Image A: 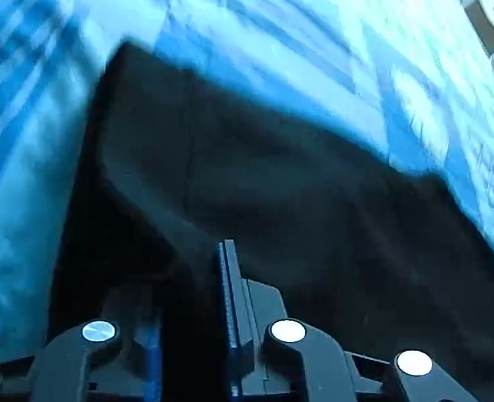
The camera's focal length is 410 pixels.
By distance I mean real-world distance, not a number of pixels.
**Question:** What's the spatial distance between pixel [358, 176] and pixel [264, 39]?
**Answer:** approximately 12.5 centimeters

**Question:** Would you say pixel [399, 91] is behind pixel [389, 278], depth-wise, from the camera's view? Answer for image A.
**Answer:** yep

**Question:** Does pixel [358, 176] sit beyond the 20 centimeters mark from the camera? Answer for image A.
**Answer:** yep

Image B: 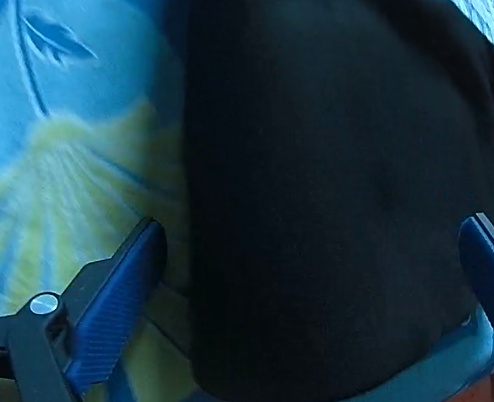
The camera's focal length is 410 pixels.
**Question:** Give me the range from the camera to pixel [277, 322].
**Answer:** approximately 10.5 centimeters

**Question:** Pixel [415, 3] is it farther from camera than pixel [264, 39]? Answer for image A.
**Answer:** yep

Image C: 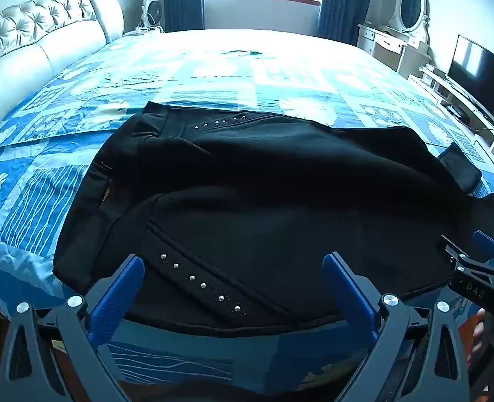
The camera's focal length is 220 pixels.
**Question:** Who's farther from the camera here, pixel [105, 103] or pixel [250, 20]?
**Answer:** pixel [250, 20]

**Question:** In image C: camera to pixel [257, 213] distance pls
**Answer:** approximately 21.8 centimeters

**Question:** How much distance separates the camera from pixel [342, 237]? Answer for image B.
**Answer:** approximately 11.5 centimeters

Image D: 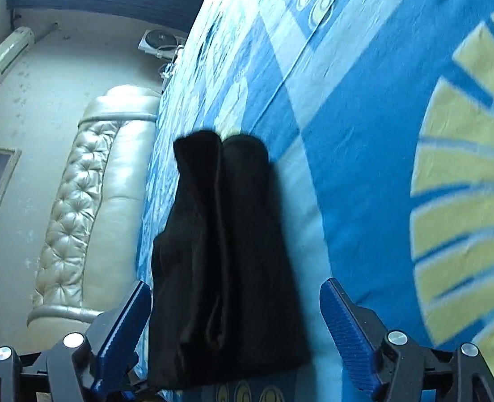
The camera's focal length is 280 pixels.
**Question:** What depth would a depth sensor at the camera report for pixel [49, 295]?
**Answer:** approximately 96.5 centimeters

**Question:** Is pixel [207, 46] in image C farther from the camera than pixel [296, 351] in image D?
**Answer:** yep

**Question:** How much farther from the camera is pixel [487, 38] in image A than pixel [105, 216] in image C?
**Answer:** 193.6 centimeters

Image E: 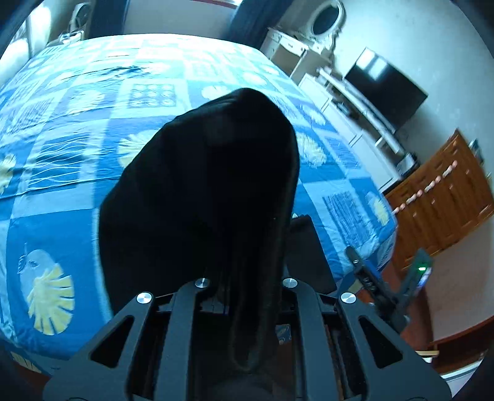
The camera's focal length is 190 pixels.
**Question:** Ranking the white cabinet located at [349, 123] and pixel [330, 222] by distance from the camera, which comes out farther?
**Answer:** the white cabinet located at [349, 123]

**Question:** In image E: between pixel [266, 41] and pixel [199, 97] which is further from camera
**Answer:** pixel [266, 41]

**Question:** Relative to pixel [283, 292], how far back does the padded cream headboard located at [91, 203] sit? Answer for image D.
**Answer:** approximately 113.4 centimeters

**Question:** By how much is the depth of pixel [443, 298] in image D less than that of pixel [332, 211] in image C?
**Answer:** 16.0 centimeters

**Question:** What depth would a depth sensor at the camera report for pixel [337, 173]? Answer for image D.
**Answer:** approximately 13.8 centimeters

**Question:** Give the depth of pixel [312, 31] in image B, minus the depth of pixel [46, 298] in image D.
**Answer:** -82.9 centimeters

